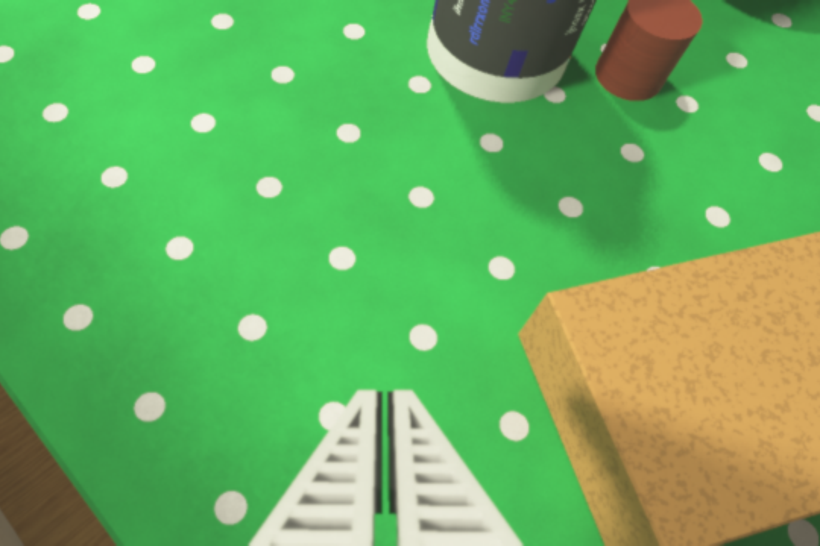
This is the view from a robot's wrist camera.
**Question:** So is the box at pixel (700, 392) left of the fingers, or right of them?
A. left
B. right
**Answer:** B

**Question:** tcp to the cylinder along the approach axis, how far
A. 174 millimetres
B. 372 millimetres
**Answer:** A

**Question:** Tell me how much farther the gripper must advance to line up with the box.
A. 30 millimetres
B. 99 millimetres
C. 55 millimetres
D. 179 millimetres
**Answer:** C

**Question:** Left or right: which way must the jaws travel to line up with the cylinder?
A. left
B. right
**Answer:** B

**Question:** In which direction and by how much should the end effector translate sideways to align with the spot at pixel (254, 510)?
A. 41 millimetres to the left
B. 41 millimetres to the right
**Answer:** A

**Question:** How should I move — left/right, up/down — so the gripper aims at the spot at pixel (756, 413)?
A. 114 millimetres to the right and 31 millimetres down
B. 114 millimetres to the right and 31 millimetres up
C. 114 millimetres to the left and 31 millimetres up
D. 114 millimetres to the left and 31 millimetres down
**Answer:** A

